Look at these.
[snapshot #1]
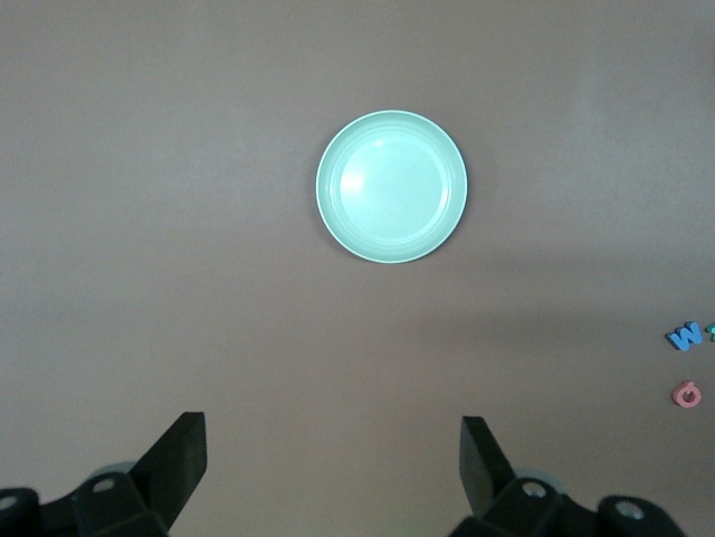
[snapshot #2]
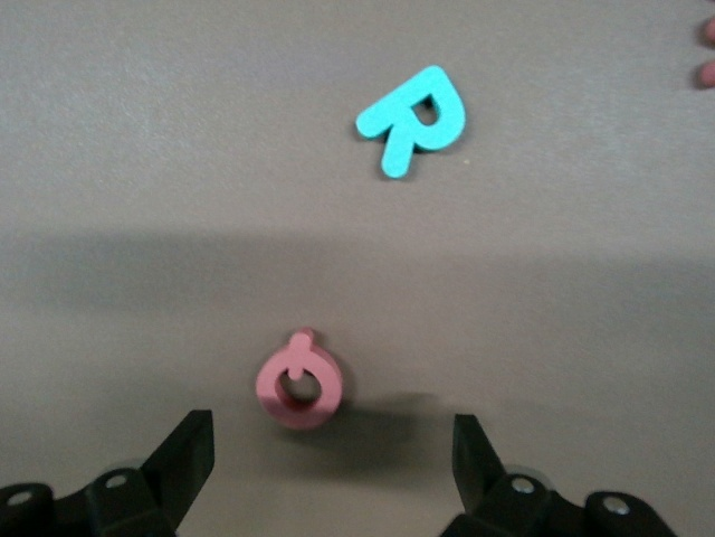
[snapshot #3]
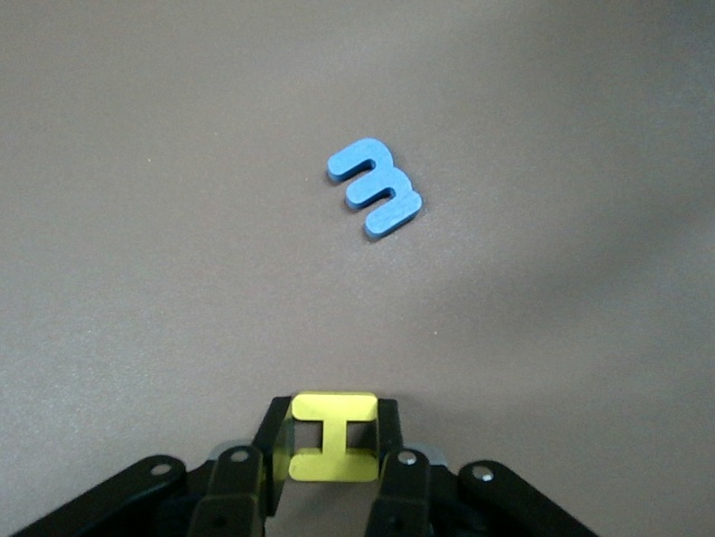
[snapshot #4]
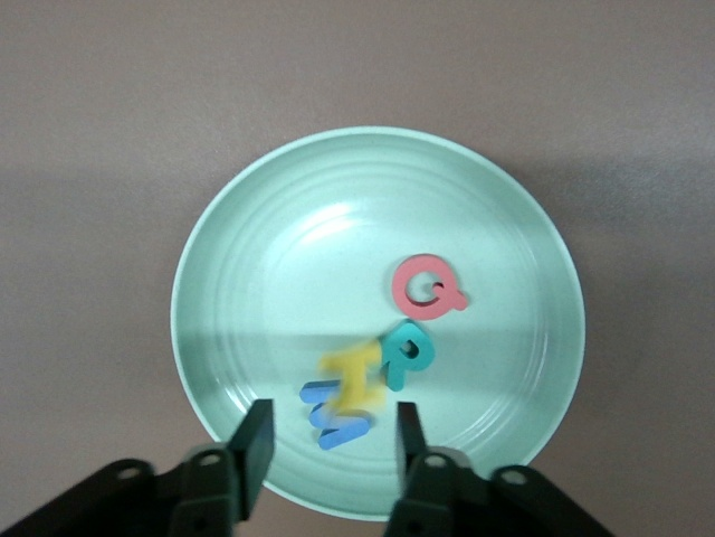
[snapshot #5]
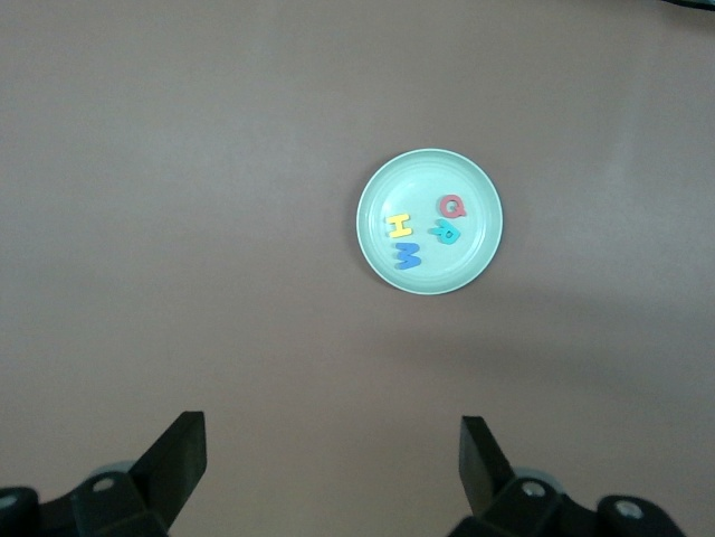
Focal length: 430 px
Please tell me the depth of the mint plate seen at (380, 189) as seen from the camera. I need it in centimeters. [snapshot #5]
about 61 cm
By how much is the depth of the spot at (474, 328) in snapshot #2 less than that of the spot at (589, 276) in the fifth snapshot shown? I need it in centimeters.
46 cm
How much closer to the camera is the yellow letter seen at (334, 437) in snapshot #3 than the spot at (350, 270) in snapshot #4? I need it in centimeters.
8 cm
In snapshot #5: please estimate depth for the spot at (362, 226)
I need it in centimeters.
about 60 cm
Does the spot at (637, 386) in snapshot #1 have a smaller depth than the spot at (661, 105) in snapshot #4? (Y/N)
N
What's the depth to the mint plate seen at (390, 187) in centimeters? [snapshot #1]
about 59 cm
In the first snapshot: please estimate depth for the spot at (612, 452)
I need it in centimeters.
about 64 cm
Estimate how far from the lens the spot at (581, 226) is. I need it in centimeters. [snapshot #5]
about 61 cm
